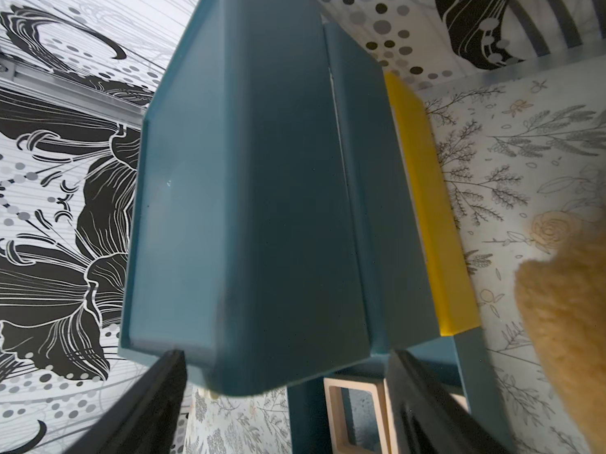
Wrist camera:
> quick check: the brown plush toy near (598,301) left or right of the tool tip
Right
> From the fingertips, how far forward (along the gripper axis) is the brown plush toy near (598,301), in inches?
Approx. 0.4 in
